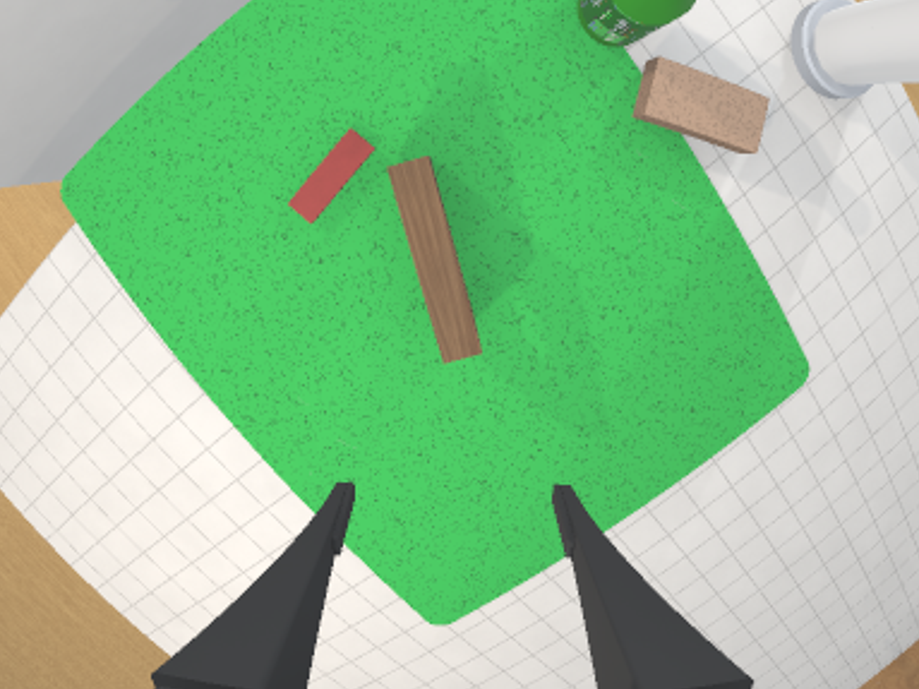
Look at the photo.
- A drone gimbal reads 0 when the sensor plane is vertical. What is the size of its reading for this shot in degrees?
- Approx. 73°.
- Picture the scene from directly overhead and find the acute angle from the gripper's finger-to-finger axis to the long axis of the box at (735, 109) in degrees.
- Approx. 13°.
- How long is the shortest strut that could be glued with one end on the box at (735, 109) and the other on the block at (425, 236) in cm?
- Approx. 16.0 centimeters.
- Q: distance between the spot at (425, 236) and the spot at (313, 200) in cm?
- Approx. 11.4 centimeters.
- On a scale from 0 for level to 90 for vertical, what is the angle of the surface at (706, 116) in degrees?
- Approx. 0°.
